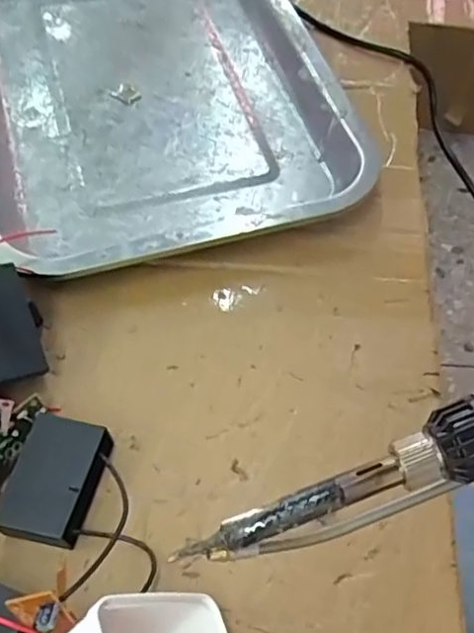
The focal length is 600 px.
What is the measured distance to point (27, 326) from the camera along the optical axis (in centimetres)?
26.8

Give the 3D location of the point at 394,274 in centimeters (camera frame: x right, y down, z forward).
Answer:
(8.2, -2.1, 31.0)

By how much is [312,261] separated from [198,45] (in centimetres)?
19.1

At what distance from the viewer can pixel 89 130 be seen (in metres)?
0.377

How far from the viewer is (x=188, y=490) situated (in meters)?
0.245

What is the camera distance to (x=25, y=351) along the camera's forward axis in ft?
0.863

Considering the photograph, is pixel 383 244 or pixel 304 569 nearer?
pixel 304 569

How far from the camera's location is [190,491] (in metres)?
0.245

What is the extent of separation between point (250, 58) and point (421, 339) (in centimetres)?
23.1

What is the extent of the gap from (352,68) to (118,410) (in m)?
0.278

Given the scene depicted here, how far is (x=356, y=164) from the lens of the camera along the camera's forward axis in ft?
1.095

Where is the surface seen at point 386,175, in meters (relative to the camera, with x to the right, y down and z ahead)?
(0.086, -0.078, 0.348)

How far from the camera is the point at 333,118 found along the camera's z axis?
357mm

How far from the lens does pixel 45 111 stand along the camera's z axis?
0.390 meters

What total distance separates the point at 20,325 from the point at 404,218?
0.202 metres

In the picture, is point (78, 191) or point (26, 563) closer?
point (26, 563)

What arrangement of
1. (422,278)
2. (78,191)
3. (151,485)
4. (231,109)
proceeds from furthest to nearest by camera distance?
(231,109) > (78,191) > (422,278) > (151,485)

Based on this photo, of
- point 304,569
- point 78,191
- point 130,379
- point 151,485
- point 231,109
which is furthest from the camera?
point 231,109

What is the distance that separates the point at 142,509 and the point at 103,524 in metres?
0.016

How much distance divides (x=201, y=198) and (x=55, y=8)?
213 mm

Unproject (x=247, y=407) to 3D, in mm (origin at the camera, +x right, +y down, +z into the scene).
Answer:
(5, 41, 266)

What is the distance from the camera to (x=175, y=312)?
301 mm

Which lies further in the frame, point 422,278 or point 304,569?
point 422,278
